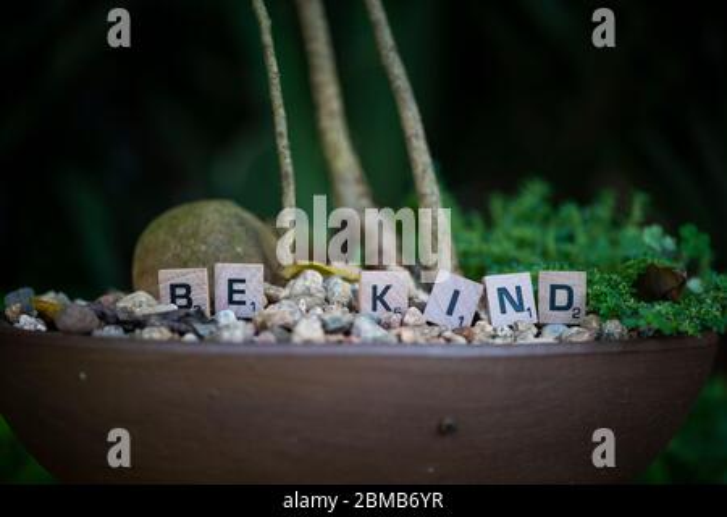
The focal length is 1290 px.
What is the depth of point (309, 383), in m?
0.417
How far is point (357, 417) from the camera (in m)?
0.420
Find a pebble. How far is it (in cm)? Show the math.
Position in the image: (280, 315)
Edges: (254, 320), (302, 311)
Span in the image = √((302 - 254)² + (320 - 311)²) = 49 px
Physical span ≈ 1.8 cm
Depth = focal length · physical span / span in the image = 1290 · 1.8 / 49 = 47.4 cm
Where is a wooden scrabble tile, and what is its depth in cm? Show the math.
Position in the image: (453, 301)
Edges: (433, 322), (470, 280)
Span in the image = √((470 - 433)² + (322 - 280)²) = 56 px
Physical span ≈ 2.1 cm
Depth = focal length · physical span / span in the image = 1290 · 2.1 / 56 = 48.4 cm
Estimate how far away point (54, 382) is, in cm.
43.7
